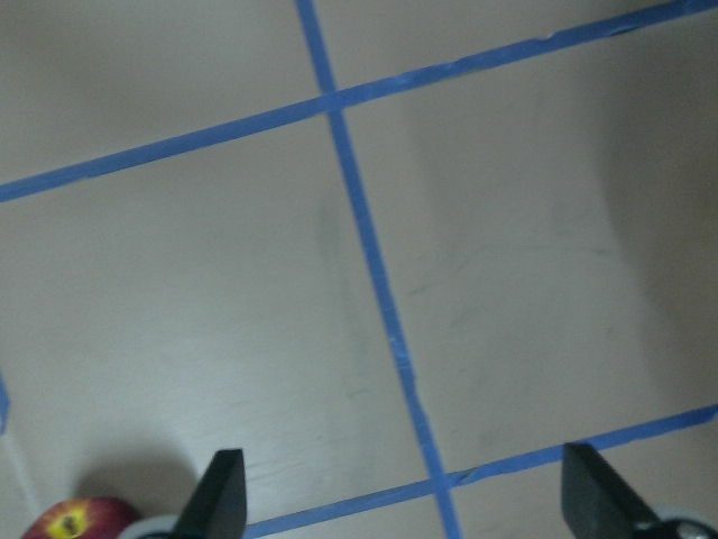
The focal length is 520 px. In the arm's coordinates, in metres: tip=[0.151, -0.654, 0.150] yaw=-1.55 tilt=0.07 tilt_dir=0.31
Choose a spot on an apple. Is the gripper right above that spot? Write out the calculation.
Apple: at (83, 517)
Where the gripper would land: (388, 358)
Offset right in the picture ~ -0.179 m
Offset up in the picture ~ -0.088 m
Picture right, in the arm's axes = (cos(yaw), sin(yaw)) = (cos(-1.55), sin(-1.55)) = (0.021, -1.000)
Picture up, in the arm's axes = (-sin(yaw), cos(yaw)) = (1.000, 0.021)
Move = offset right * picture right + offset up * picture up = -0.179 * (0.021, -1.000) + (-0.088) * (1.000, 0.021) = (-0.092, 0.177) m
New position = tip + move = (0.151, -0.654) + (-0.092, 0.177) = (0.059, -0.477) m
Distance to move = sqrt((-0.092)**2 + 0.177**2) = 0.199 m
Lined up (within 0.02 m)? 0.199 >= 0.02, so no
